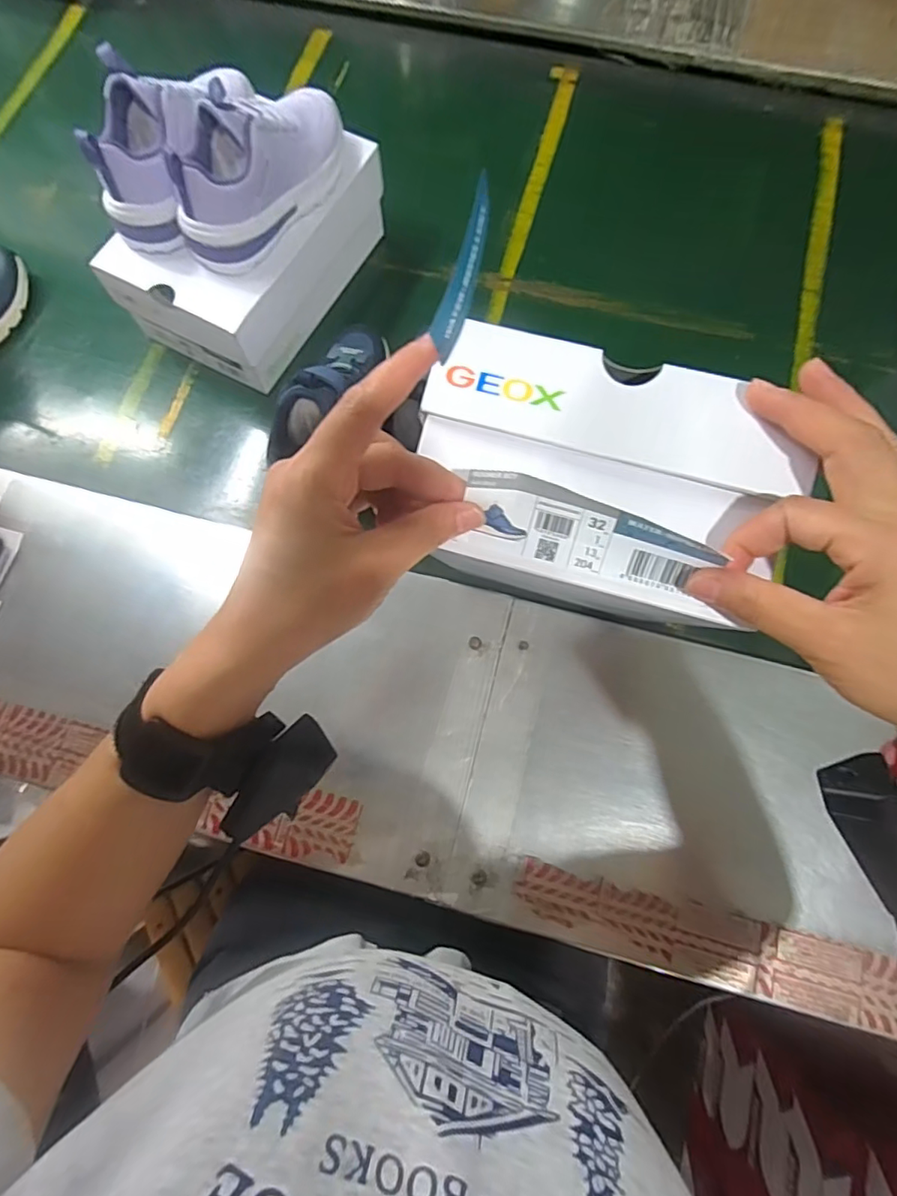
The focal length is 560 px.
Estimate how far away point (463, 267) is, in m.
0.227
